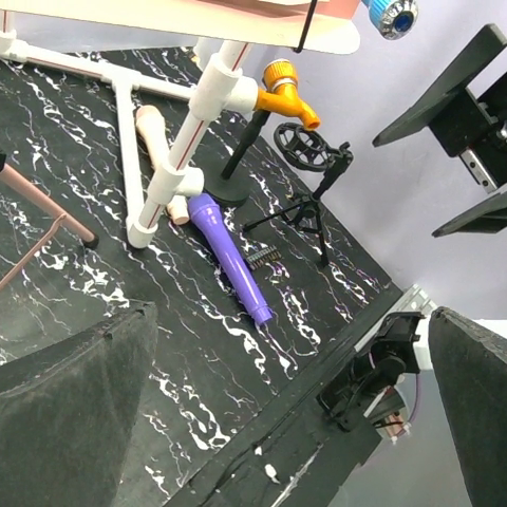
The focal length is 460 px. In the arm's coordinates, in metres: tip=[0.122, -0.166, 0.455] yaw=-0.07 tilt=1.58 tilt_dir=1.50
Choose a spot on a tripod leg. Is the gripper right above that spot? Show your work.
Tripod leg: pixel (21, 185)
Where the gripper would land: below the image
Error right in the image ≈ -0.132 m
Error up in the image ≈ 0.213 m
Image right, in the arm's axes = (cos(yaw), sin(yaw)) = (cos(-0.07), sin(-0.07)) = (0.998, -0.070)
Image up, in the arm's axes = (-sin(yaw), cos(yaw)) = (0.070, 0.998)
Move = error right · image right + error up · image up = -0.132 · (0.998, -0.070) + 0.213 · (0.070, 0.998) = (-0.117, 0.222) m
New position = tip + move = (0.122, -0.166) + (-0.117, 0.222) = (0.005, 0.056) m
Length of the move = √((-0.117)² + 0.222²) = 0.251 m
Lined up (within 0.02 m)? 0.251 ≥ 0.02, so no
